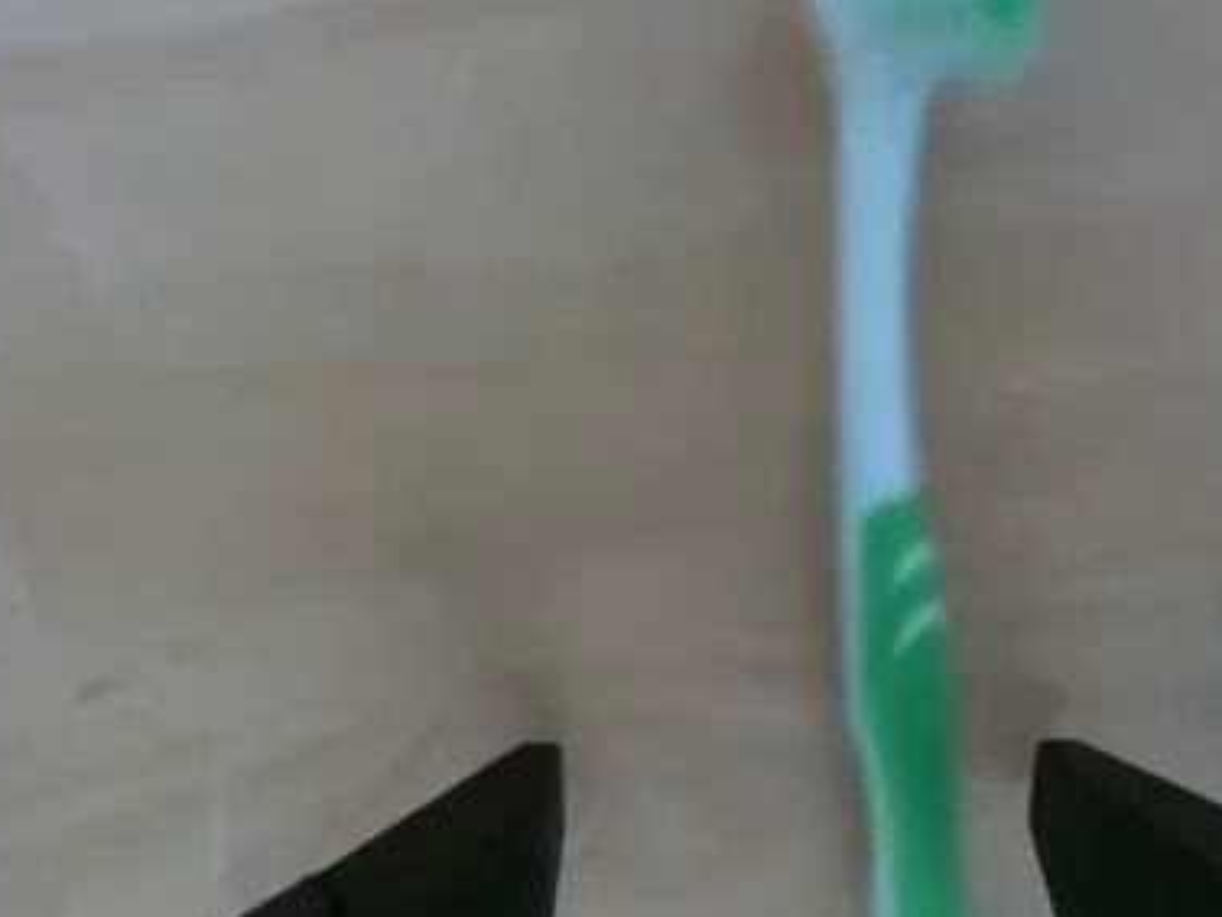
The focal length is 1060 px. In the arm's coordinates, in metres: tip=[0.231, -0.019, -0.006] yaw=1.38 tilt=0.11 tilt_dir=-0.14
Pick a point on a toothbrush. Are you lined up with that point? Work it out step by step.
Toothbrush: at (905, 759)
Where the gripper would land: (786, 737)
Gap right in the image: about 0.013 m
Gap up in the image: about -0.002 m
Image right, in the arm's axes = (cos(yaw), sin(yaw)) = (cos(1.38), sin(1.38)) = (0.190, 0.982)
Image up, in the arm's axes = (-sin(yaw), cos(yaw)) = (-0.982, 0.190)
Move = gap right * image right + gap up * image up = 0.013 * (0.190, 0.982) + (-0.002) * (-0.982, 0.190) = (0.004, 0.012) m
Goal = tip + move = (0.231, -0.019) + (0.004, 0.012) = (0.235, -0.007) m
Length of the move = sqrt(0.004^2 + 0.012^2) = 0.013 m
Lined up (within 0.02 m)? 0.013 < 0.02, so yes
